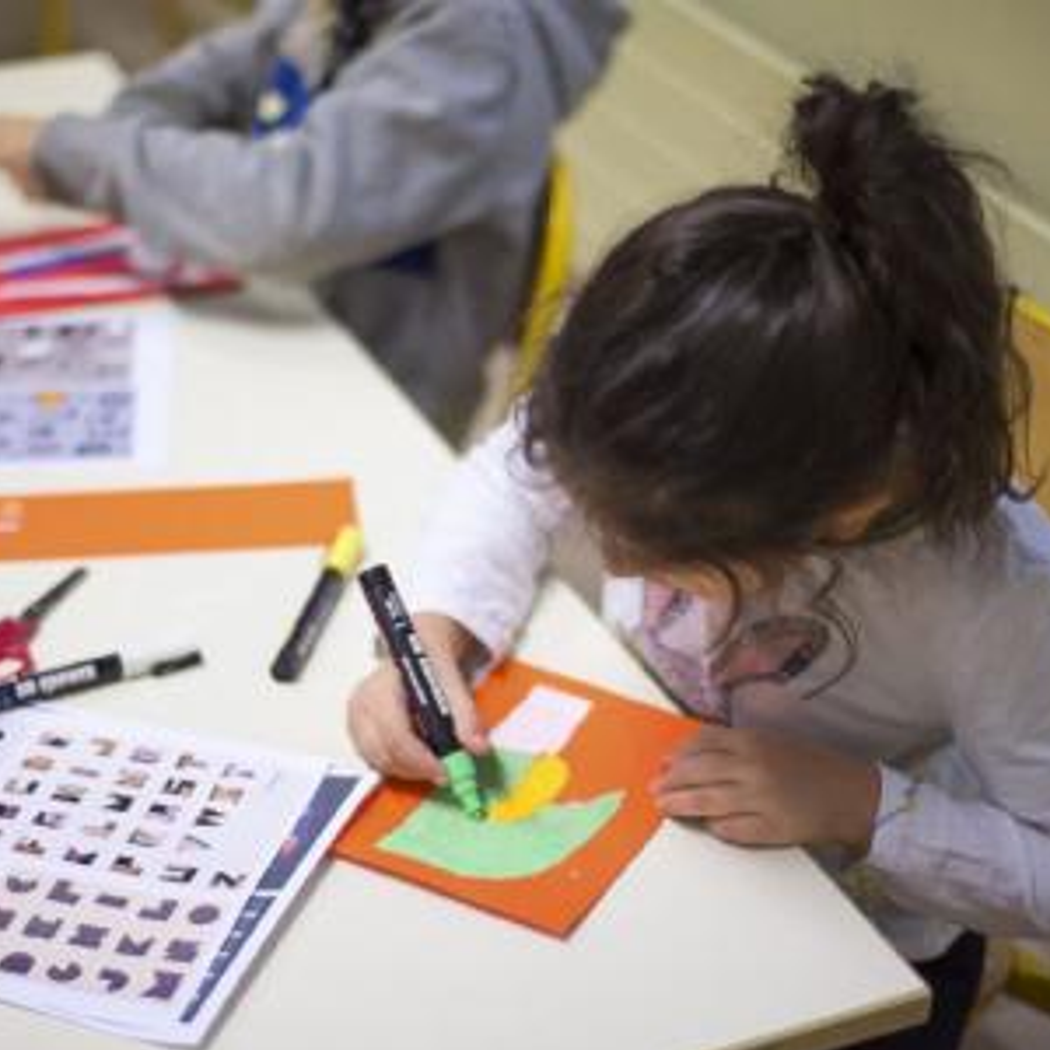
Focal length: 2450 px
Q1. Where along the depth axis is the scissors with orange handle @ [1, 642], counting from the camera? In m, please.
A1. 1.29 metres

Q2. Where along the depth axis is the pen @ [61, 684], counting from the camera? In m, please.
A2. 1.26 metres

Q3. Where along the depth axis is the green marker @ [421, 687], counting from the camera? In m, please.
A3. 1.23 metres

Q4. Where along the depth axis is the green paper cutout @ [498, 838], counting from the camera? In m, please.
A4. 1.18 metres

